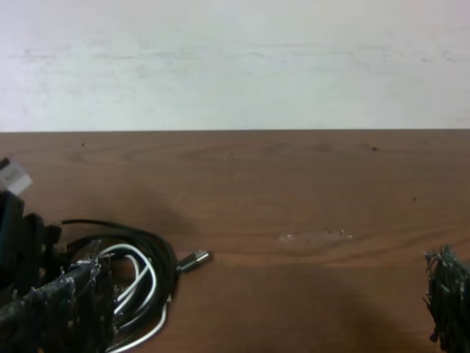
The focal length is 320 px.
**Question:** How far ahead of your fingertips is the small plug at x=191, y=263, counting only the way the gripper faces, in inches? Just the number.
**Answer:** 7.2

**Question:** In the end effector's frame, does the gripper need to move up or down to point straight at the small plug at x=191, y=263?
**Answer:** down

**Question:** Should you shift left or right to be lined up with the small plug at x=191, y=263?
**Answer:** left

